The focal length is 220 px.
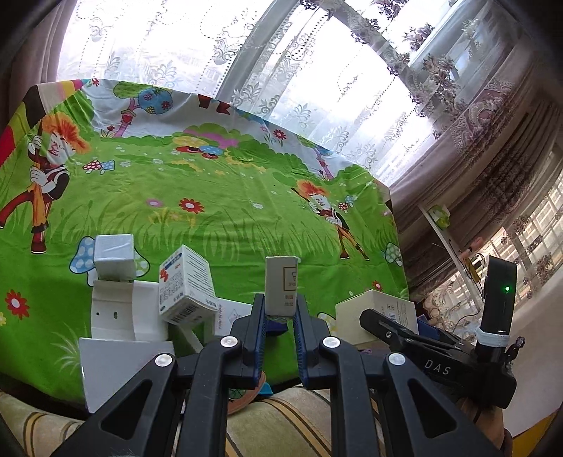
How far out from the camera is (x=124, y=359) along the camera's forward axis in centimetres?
12.3

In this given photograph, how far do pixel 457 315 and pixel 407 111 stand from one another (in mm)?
1553

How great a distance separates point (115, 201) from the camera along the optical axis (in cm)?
23.7

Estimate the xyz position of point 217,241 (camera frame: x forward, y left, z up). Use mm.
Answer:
(293, 84, 2)

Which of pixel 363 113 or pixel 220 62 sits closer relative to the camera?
pixel 220 62

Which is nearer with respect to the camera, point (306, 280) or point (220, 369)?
point (220, 369)

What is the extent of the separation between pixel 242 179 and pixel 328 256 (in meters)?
0.228

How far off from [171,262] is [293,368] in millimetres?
185

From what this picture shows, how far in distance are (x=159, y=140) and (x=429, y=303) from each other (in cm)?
207.4

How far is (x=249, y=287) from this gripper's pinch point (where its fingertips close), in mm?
151

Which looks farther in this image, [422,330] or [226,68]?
[226,68]

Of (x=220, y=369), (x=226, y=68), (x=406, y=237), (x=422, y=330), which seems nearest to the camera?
(x=220, y=369)

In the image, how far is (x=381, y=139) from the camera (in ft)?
2.694

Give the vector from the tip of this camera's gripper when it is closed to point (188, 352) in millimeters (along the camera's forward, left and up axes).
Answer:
(52, 88, -73)

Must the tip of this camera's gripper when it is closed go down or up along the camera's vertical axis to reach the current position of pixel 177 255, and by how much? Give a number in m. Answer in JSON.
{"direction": "up", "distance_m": 0.023}

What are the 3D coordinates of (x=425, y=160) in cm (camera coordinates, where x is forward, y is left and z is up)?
(84.6, -73.8, 41.3)

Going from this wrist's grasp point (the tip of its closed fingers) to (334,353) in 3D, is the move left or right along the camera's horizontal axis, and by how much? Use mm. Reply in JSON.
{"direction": "right", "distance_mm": 21}

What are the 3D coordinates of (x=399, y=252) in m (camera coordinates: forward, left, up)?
(0.507, -0.321, -0.025)

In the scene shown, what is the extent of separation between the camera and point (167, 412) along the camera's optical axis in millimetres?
44

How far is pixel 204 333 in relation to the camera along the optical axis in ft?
0.612

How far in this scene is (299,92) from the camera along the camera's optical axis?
58.5cm

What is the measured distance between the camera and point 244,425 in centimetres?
13.1

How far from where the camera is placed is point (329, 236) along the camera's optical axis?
454 millimetres

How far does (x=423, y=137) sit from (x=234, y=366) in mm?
1253

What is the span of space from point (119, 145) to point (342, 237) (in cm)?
51.8

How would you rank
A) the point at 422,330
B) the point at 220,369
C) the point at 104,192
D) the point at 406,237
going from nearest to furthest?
the point at 220,369, the point at 422,330, the point at 104,192, the point at 406,237

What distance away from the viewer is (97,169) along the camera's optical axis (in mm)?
246
